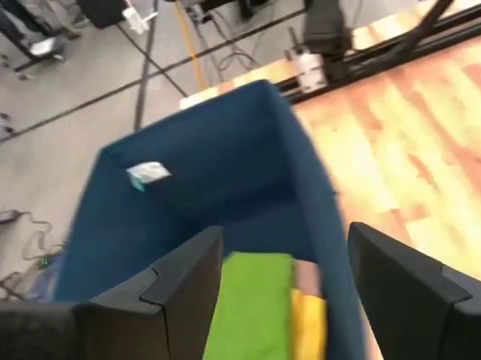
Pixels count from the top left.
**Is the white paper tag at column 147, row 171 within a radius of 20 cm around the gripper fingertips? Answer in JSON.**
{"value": false}

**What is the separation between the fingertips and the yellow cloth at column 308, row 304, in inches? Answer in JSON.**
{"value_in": 15.0}

